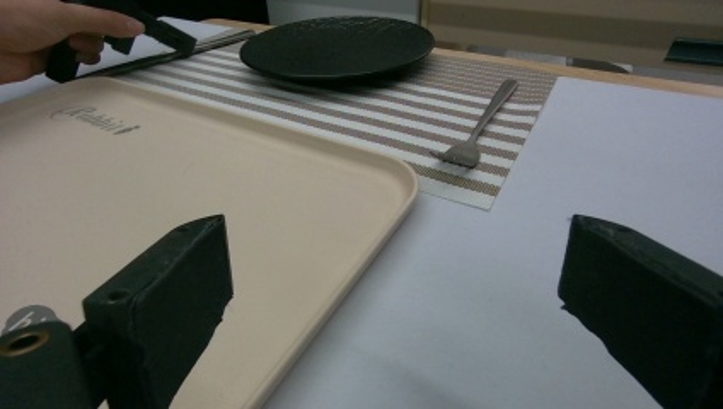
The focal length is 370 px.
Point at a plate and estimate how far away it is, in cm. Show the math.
Location: (329, 48)
Endpoints: (241, 48), (432, 48)
Size in pixels = 432 − 241 = 191 px
Physical size ≈ 20.3 cm
Depth = focal length × physical size / size in pixels = 370 × 20.3 / 191 = 39.3 cm
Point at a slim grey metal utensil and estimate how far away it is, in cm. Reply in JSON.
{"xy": [461, 155], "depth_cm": 25.7}
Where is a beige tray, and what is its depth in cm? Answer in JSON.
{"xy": [128, 161], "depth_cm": 26.9}
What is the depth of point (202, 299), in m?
0.08
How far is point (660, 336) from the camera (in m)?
0.07
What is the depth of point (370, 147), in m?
0.27
